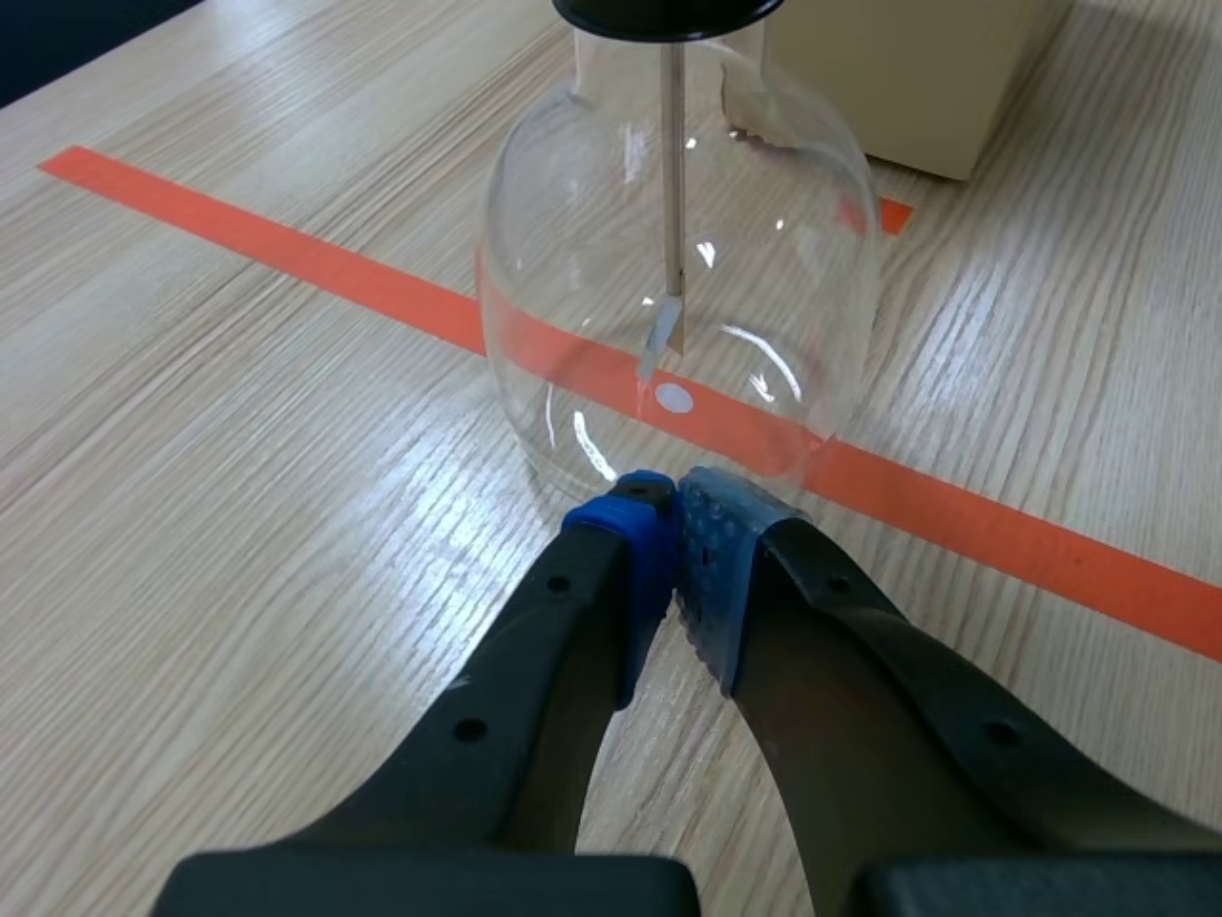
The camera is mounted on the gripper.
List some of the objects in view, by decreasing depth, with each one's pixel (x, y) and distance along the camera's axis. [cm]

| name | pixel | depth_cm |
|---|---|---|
| orange tape strip | [894, 214] | 26.8 |
| cardboard box | [923, 85] | 25.6 |
| clear glass jar | [762, 365] | 22.6 |
| orange tape strip | [1165, 602] | 17.7 |

